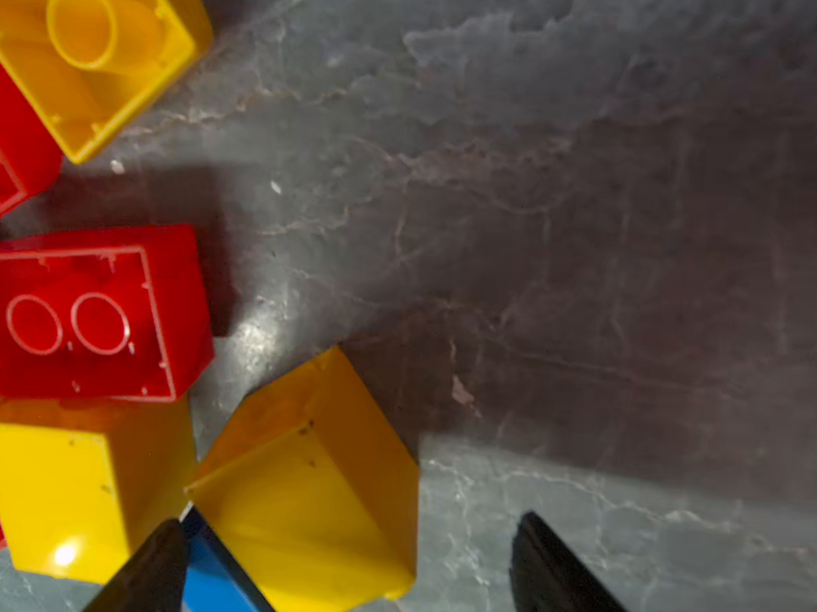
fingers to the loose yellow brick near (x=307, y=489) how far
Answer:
17 mm
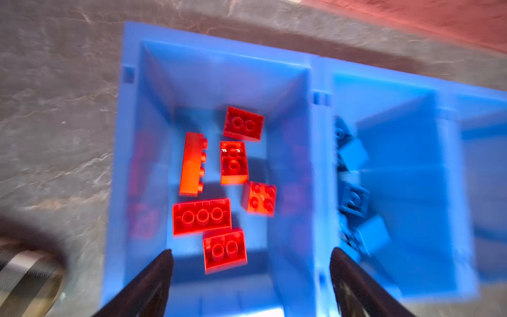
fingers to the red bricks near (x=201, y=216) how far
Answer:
125 mm
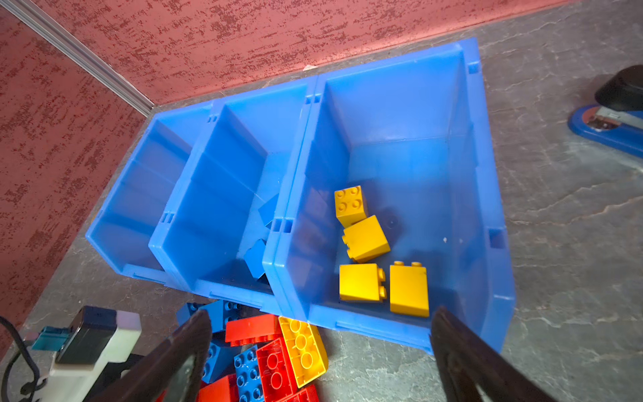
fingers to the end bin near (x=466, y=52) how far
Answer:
236 mm
